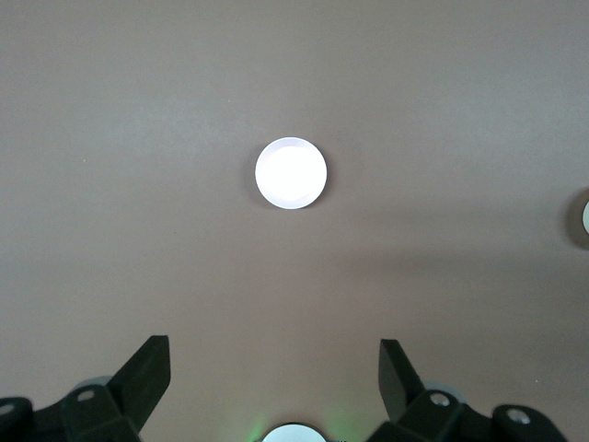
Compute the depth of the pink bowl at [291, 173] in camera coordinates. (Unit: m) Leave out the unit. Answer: 0.640
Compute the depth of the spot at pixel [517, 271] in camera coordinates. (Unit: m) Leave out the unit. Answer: 0.662
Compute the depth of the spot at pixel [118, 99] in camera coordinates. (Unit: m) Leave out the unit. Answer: 0.626
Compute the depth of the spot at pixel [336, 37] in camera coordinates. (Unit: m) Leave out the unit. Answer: 0.601
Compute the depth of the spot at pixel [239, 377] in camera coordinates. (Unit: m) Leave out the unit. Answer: 0.711
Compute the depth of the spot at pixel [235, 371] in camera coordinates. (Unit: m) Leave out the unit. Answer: 0.709
